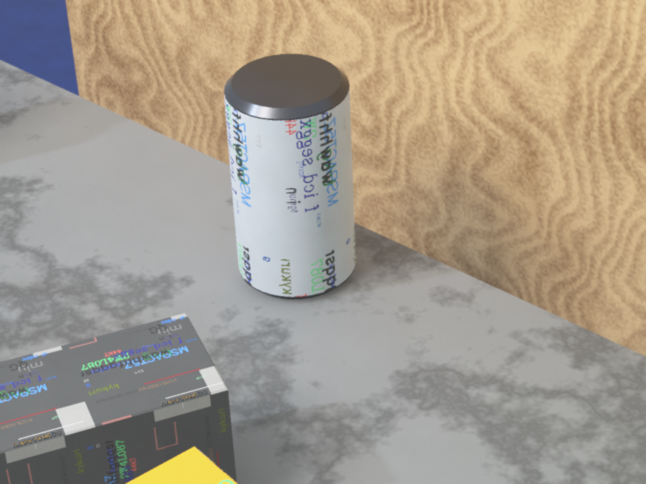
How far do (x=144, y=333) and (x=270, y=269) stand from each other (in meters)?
0.140

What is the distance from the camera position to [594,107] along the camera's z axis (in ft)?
3.010

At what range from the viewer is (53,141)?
3.524 ft

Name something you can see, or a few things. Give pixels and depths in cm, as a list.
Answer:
- can (291, 174): 87.4 cm

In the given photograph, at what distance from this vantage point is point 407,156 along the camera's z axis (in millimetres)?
1040

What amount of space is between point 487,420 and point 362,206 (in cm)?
28.4

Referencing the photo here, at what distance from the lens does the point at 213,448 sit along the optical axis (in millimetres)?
767

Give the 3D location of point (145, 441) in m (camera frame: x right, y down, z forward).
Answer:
(-0.079, 0.089, 0.749)

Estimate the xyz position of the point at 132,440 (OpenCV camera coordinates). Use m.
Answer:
(-0.084, 0.088, 0.746)

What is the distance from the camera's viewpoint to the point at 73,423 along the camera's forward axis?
0.736 m

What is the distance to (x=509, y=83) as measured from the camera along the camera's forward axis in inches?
37.49

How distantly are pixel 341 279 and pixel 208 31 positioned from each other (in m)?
0.263

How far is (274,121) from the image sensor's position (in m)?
0.856

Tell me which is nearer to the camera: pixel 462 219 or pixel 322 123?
pixel 322 123

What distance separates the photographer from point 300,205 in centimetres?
88.6

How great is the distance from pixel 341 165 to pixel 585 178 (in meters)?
0.150

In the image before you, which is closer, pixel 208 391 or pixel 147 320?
pixel 208 391

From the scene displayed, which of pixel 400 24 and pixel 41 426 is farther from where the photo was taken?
pixel 400 24
